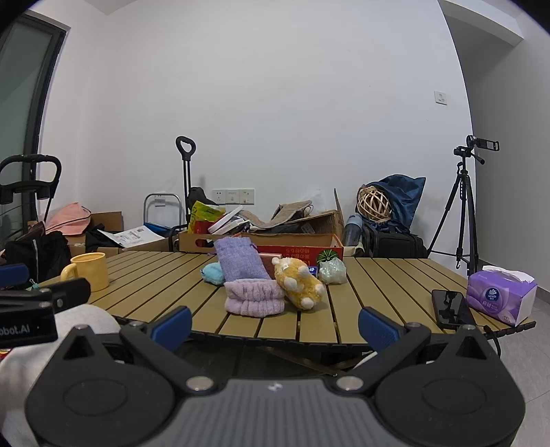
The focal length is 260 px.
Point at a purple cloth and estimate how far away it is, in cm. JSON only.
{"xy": [239, 260], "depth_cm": 52.5}
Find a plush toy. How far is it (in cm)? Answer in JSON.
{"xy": [302, 287], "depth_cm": 42.0}
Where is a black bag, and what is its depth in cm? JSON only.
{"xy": [404, 250], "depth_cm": 98.9}
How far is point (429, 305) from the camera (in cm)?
43.4
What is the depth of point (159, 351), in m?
0.069
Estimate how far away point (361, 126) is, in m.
1.283
